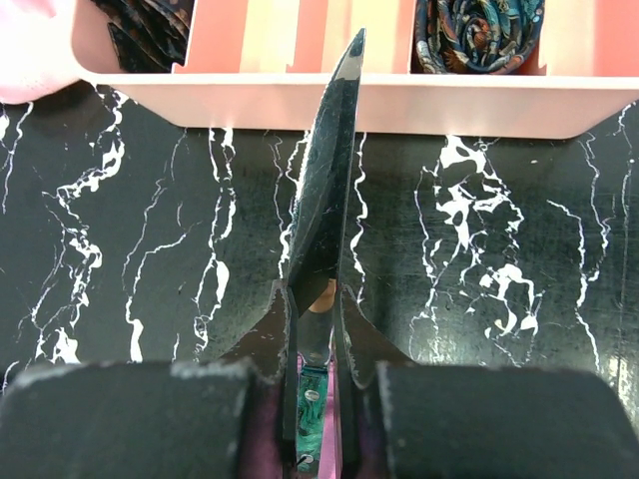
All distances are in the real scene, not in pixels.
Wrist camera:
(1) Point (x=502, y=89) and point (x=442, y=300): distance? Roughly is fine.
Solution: I'd say 12 cm.
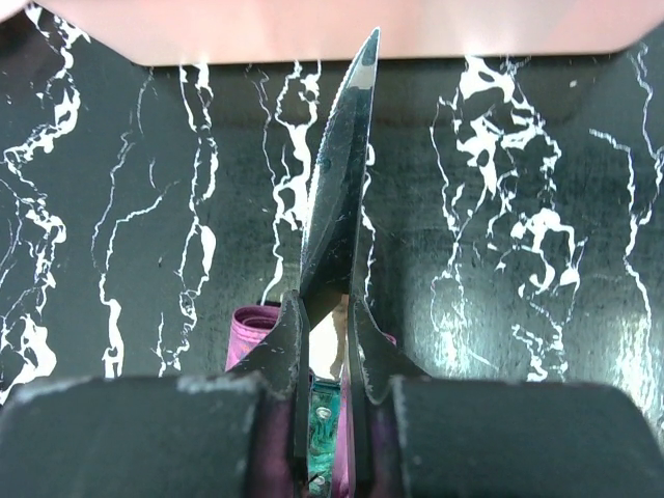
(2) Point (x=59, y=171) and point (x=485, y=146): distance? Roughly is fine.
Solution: I'd say 25 cm.
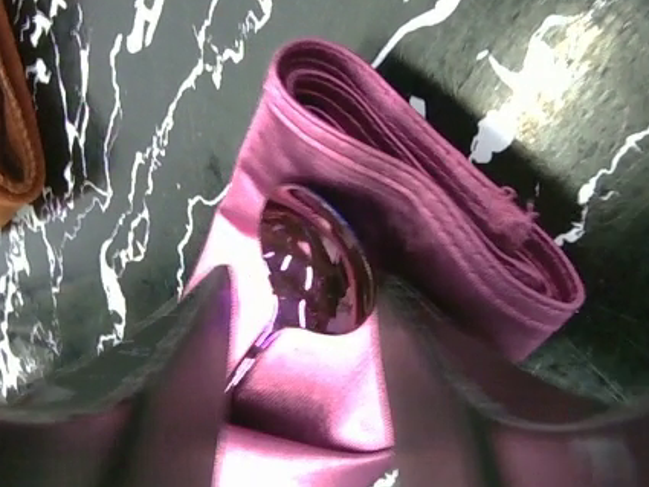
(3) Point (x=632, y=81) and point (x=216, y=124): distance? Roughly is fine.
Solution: I'd say 12 cm.
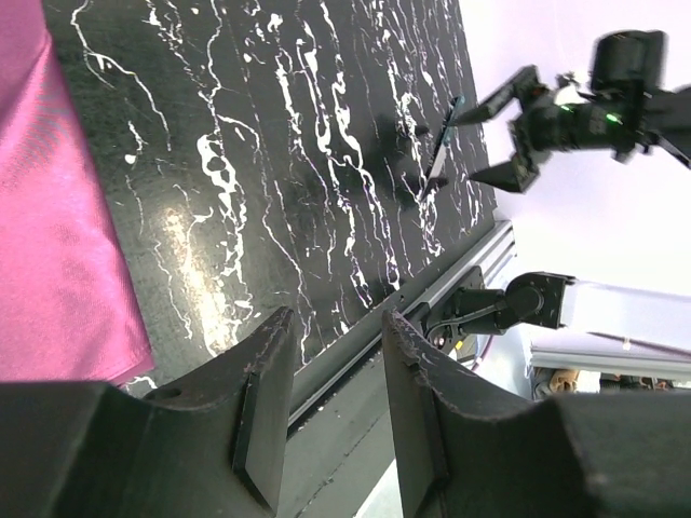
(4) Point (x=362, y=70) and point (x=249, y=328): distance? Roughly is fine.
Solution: I'd say 31 cm.
